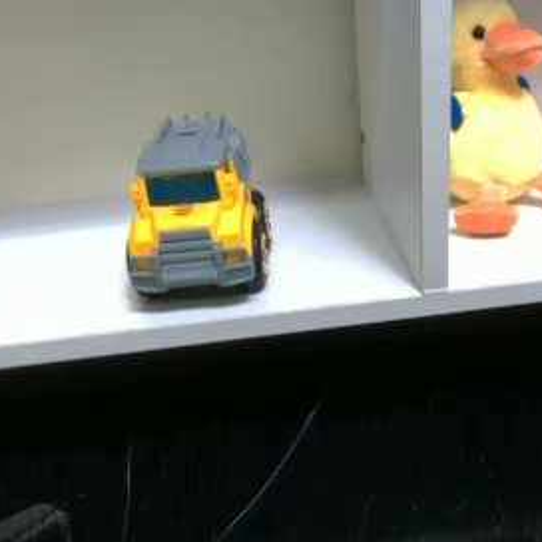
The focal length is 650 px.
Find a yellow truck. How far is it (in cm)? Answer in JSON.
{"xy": [198, 246], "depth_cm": 29.1}
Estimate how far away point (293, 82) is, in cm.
42.5
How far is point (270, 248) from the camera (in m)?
0.359
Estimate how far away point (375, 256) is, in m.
0.343
